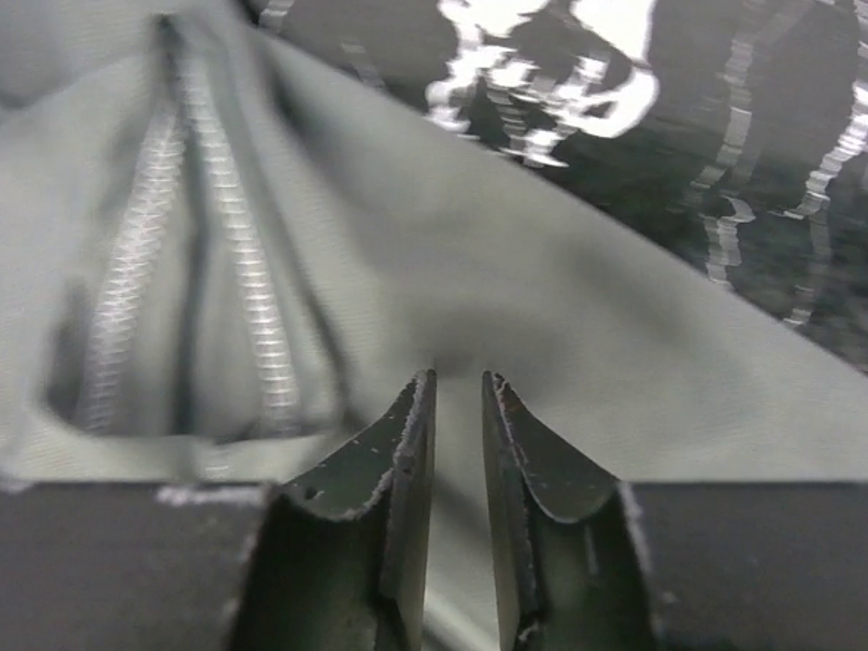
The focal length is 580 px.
estimated depth of the grey cloth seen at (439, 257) (inches): 5.8
